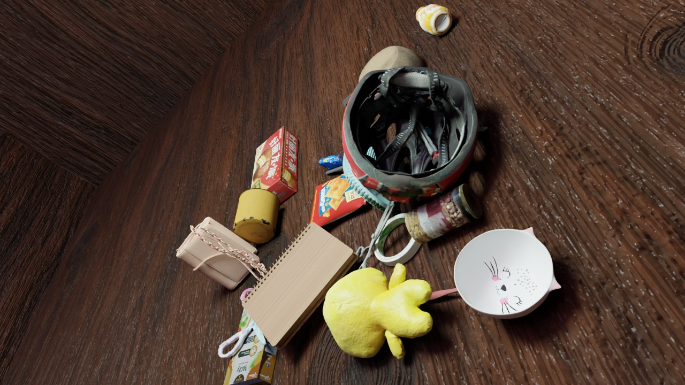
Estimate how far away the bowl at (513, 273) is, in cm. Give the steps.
Edges: (454, 285), (560, 285)
Real size parallel to the image plane ≈ 12.9 cm
Apparent size = 560 − 454 = 106 px
Focal length ≈ 490 px
Distance = focal length × real size ÷ apparent size = 490 × 12.9 ÷ 106 = 59.6 cm
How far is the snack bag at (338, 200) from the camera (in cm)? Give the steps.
Edges: (310, 220), (361, 196)
Real size parallel to the image plane ≈ 11.5 cm
Apparent size = √((361 − 310)² + (220 − 196)²) = 56 px
Distance = focal length × real size ÷ apparent size = 490 × 11.5 ÷ 56 = 100.6 cm
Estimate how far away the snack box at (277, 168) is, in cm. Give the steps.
Edges: (283, 126), (274, 194)
Real size parallel to the image plane ≈ 18.0 cm
Apparent size = √((283 − 274)² + (194 − 126)²) = 69 px
Distance = focal length × real size ÷ apparent size = 490 × 18.0 ÷ 69 = 127.8 cm
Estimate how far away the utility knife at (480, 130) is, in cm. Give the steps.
Edges: (425, 130), (487, 129)
Real size parallel to the image plane ≈ 11.2 cm
Apparent size = √((487 − 425)² + (130 − 129)²) = 62 px
Distance = focal length × real size ÷ apparent size = 490 × 11.2 ÷ 62 = 88.5 cm
